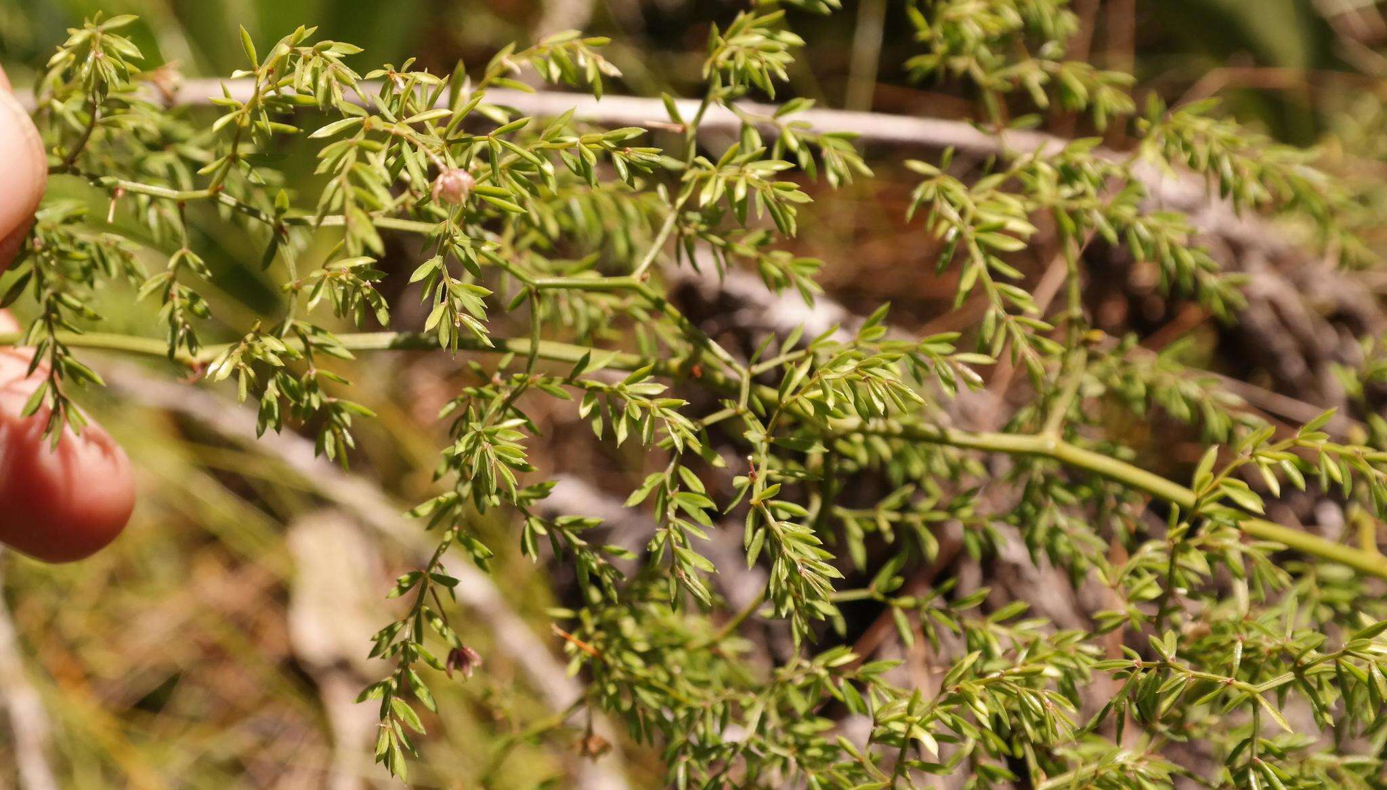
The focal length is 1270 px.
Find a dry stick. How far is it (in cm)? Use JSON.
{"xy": [817, 117], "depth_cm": 16.4}
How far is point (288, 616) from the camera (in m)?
0.190
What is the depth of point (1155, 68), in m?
0.195
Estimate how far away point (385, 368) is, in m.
0.199
